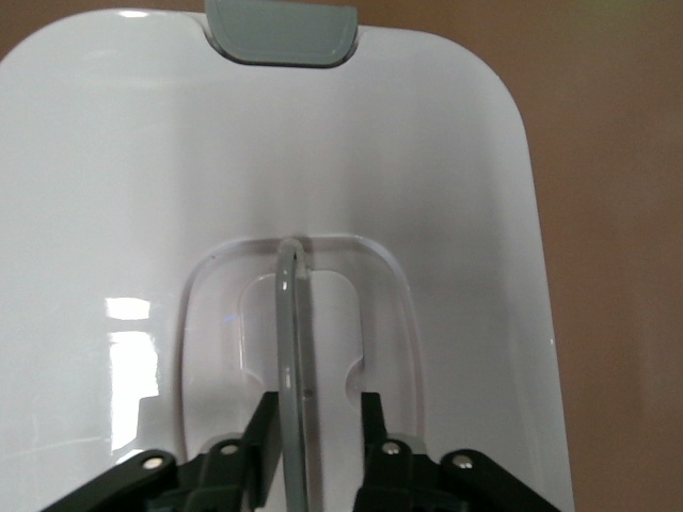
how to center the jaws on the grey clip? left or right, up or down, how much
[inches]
1.2 in left / 6.9 in up

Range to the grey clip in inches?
8.3 in

